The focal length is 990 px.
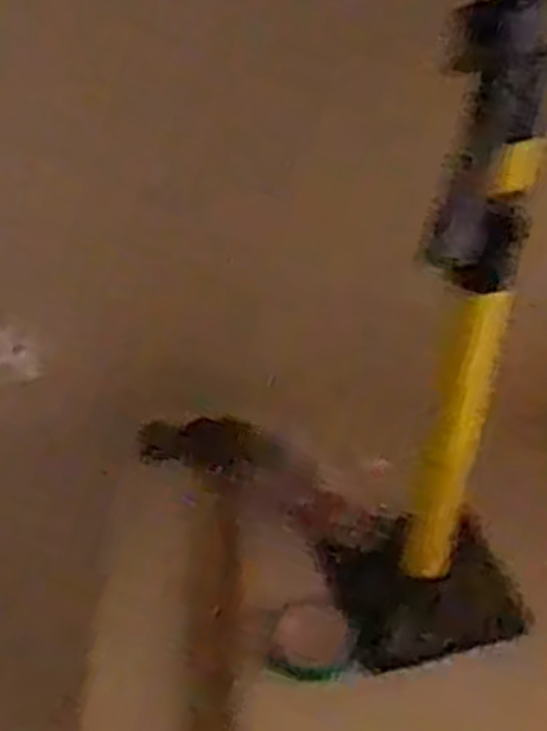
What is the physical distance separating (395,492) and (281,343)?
14.7 centimetres

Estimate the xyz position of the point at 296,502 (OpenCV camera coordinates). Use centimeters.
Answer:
(1.8, 10.6, 76.8)

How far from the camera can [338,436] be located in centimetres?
78.1

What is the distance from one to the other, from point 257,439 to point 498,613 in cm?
22.3

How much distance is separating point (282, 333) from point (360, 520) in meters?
0.159

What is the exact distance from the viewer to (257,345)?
0.798 meters

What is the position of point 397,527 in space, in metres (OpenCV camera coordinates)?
(0.094, 0.123, 0.759)

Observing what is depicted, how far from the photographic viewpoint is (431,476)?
29.04 inches

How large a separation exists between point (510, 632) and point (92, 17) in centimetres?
53.5

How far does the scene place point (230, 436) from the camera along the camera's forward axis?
0.788 meters

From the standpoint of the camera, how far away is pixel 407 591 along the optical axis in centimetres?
74.9

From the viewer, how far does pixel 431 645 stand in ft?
2.429

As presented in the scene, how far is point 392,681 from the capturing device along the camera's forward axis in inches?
50.53

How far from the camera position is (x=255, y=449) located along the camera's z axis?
0.781 m

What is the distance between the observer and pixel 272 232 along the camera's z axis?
2.579 ft

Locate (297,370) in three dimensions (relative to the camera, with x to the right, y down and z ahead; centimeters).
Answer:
(2.0, 0.4, 79.6)

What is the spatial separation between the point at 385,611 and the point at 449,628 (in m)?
0.049
